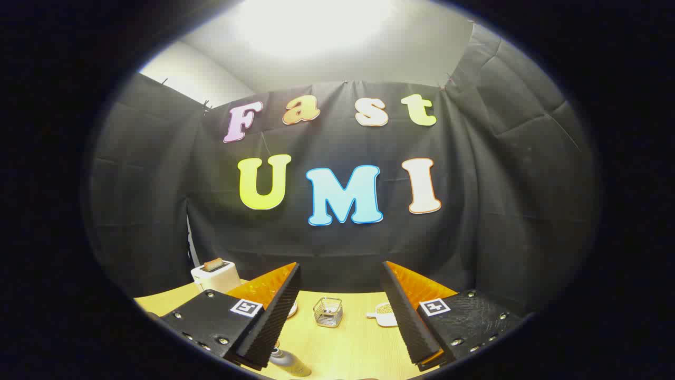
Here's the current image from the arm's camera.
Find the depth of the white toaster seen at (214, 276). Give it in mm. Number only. 445
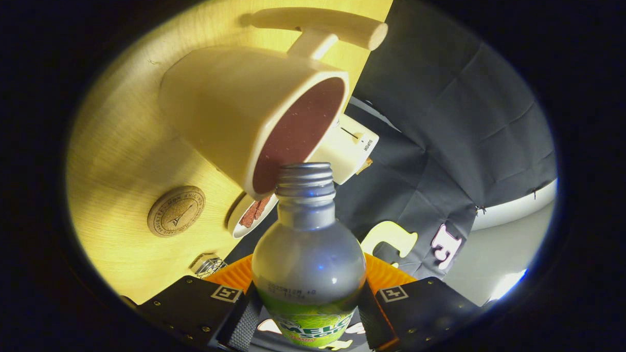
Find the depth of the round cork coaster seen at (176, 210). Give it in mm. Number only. 147
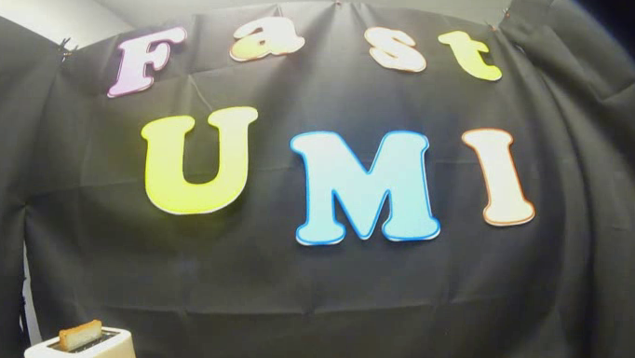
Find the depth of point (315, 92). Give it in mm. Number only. 789
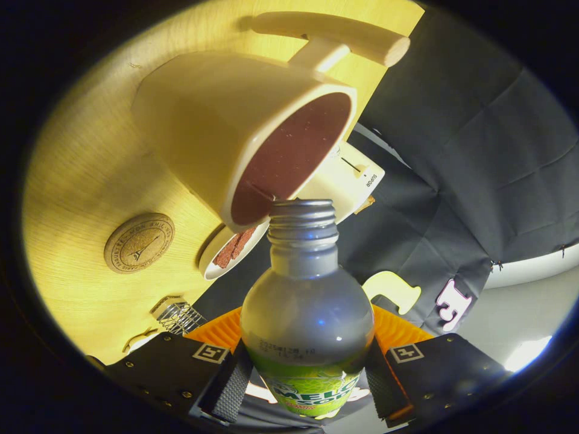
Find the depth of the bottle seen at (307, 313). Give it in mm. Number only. 70
